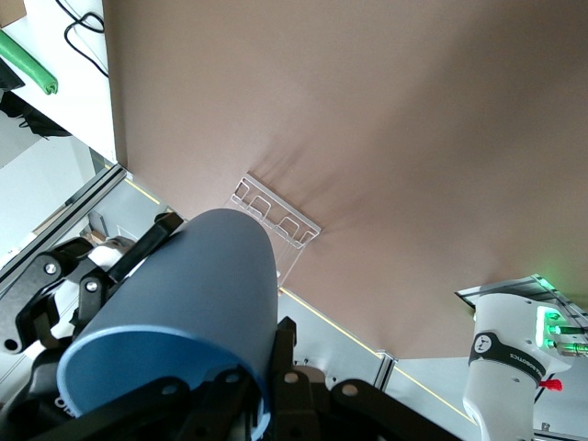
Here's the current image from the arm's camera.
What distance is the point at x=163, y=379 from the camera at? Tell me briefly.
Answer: About 11.3 cm from the camera.
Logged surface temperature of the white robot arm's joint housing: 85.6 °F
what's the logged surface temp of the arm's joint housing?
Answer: The joint housing was logged at 85.6 °F.
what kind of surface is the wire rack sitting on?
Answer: a plain brown tabletop
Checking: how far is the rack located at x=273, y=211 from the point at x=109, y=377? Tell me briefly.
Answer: About 79.3 cm apart.
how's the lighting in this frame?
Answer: indoor light, soft shadows on the right
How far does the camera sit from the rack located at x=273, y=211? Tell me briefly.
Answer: Approximately 93.6 cm.
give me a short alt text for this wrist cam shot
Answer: Gripper holding a blue-grey cup near a wire rack
